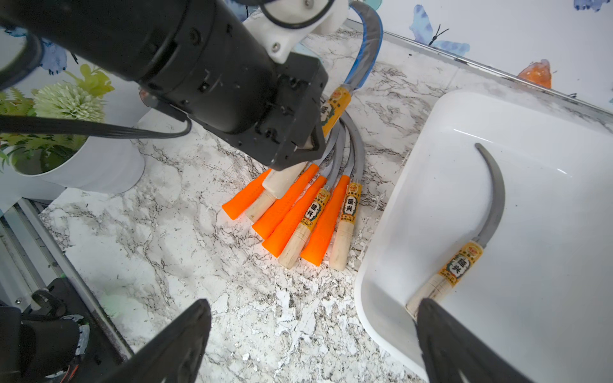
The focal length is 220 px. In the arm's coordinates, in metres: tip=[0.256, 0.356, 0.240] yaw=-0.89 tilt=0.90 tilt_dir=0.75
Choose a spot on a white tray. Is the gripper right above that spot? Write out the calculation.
White tray: pixel (533, 298)
Where the gripper would land: (322, 301)
Offset right in the picture ≈ 0.270 m
Offset up in the picture ≈ 0.005 m
Picture right, in the arm's axes = (cos(yaw), sin(yaw)) = (cos(-0.89), sin(-0.89)) = (0.629, -0.777)
Picture up, in the arm's axes = (-sin(yaw), cos(yaw)) = (0.777, 0.629)
Move = offset right × picture right + offset up × picture up = 0.270 × (0.629, -0.777) + 0.005 × (0.777, 0.629) = (0.174, -0.207) m
New position = tip + move = (0.256, 0.356) + (0.174, -0.207) = (0.430, 0.149) m
Length of the move = √(0.174² + (-0.207)²) = 0.270 m
Lined up (within 0.02 m)? 0.270 ≥ 0.02, so no
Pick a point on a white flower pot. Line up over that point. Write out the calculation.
White flower pot: pixel (105, 168)
Where the gripper would land: (322, 301)
Offset right in the picture ≈ -0.342 m
Offset up in the picture ≈ 0.177 m
Picture right, in the arm's axes = (cos(yaw), sin(yaw)) = (cos(-0.89), sin(-0.89)) = (0.629, -0.777)
Picture up, in the arm's axes = (-sin(yaw), cos(yaw)) = (0.777, 0.629)
Move = offset right × picture right + offset up × picture up = -0.342 × (0.629, -0.777) + 0.177 × (0.777, 0.629) = (-0.078, 0.377) m
New position = tip + move = (0.256, 0.356) + (-0.078, 0.377) = (0.178, 0.733) m
Length of the move = √((-0.078)² + 0.377²) = 0.385 m
Lined up before the move (within 0.02 m)? 0.385 ≥ 0.02, so no
